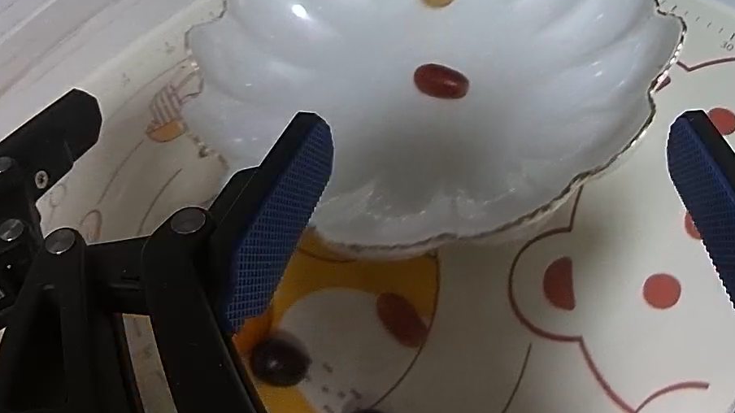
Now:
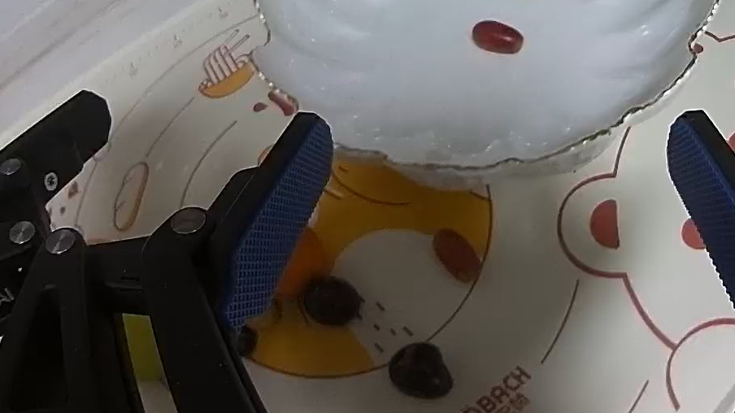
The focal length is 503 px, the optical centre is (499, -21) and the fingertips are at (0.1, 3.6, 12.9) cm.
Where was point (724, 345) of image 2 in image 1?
[686, 411]
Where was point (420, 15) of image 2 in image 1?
[363, 52]
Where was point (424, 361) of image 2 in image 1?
out of view
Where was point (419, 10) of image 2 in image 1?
[362, 45]
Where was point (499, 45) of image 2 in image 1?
[443, 91]
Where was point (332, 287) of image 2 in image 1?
[280, 347]
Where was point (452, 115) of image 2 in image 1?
[394, 167]
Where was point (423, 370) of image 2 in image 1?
out of view
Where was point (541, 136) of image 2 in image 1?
[485, 194]
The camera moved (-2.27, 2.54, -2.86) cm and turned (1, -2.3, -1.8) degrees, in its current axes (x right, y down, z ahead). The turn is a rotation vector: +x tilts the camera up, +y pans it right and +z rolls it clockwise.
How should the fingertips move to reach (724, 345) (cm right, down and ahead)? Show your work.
Same point in image 1: (686, 411)
Lens distortion: too large to triangulate
Depth ≈ 17.4 cm
Right of the camera ≈ 10.7 cm
Down from the camera ≈ 17.4 cm
Offset = (right, down, depth) − fingertips = (10.7, 17.4, 17.4) − (0.1, 3.6, 12.9) = (10.6, 13.8, 4.5) cm
Between the fingers? no
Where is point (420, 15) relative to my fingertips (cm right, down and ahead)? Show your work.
Same point in image 1: (363, 52)
Lens distortion: small
Without the rotation = (363, 52) rotated by (-1, 2.3, 1.8) degrees = (382, 56)
Parallax in y = 56 − 15 = 41 px
Pixels from centre = 56 − (-21) = 77 px
Depth = (focal length × move down − pixels from centre × move ahead) ÷ parallax = (503 × 2.54 − 77 × (-2.86)) ÷ 41 = (1277.62 − (-220.22)) ÷ 41 = 1497.84 ÷ 41 = 36.5 cm
Right of the camera = (x − centre x) × depth ÷ focal length = (420 − 499) × 36.5 ÷ 503 = -5.7 cm
Down from the camera = (y − centre y) × depth ÷ focal length = (15 − (-21)) × 36.5 ÷ 503 = 2.6 cm
Offset = (right, down, depth) − fingertips = (-5.7, 2.6, 36.5) − (0.1, 3.6, 12.9) = (-5.8, -1.0, 23.6) cm
Between the fingers? no
